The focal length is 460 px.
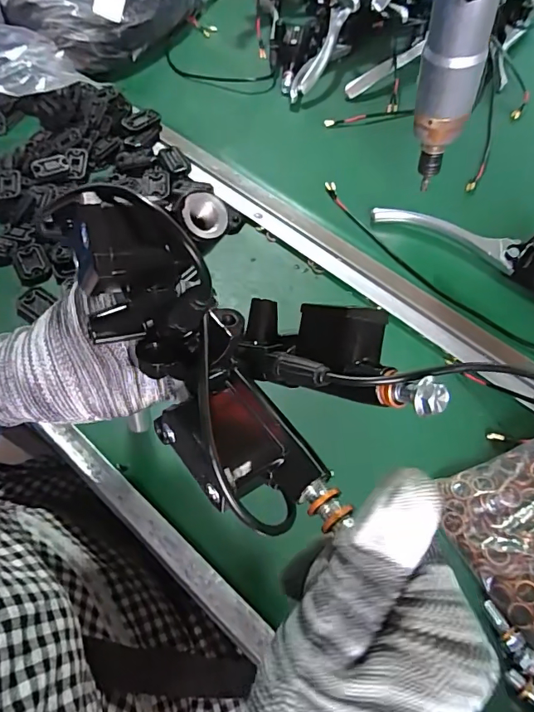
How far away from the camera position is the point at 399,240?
46.3cm

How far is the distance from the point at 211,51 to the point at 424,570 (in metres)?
0.702

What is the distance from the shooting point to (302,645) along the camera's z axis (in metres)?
0.142

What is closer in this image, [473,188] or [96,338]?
[96,338]

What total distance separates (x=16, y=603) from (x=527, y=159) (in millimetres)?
612

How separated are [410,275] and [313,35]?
37.4cm

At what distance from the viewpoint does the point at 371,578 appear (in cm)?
14.0

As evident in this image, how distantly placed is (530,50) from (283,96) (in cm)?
36.9

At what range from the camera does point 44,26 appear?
0.545 meters

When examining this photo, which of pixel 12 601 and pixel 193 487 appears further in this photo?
pixel 193 487

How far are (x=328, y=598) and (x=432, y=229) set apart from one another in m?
0.384

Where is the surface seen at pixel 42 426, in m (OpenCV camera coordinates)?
(-0.167, 0.053, 0.356)

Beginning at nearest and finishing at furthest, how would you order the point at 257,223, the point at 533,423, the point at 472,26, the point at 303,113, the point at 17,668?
the point at 17,668 → the point at 472,26 → the point at 533,423 → the point at 257,223 → the point at 303,113

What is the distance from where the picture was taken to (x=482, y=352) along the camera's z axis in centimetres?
38.7

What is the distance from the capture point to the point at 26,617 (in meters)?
0.208

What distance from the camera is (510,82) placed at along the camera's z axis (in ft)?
1.910

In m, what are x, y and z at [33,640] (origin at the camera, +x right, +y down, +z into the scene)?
(-0.101, 0.123, 0.206)

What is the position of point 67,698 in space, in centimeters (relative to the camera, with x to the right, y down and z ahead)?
(-8.8, 15.2, 21.1)

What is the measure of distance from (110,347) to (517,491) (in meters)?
0.280

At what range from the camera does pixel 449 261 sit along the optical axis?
1.468ft

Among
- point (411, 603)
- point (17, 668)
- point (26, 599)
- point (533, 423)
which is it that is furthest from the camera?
point (533, 423)

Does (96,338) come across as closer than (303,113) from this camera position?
Yes

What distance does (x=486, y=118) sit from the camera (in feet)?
1.806
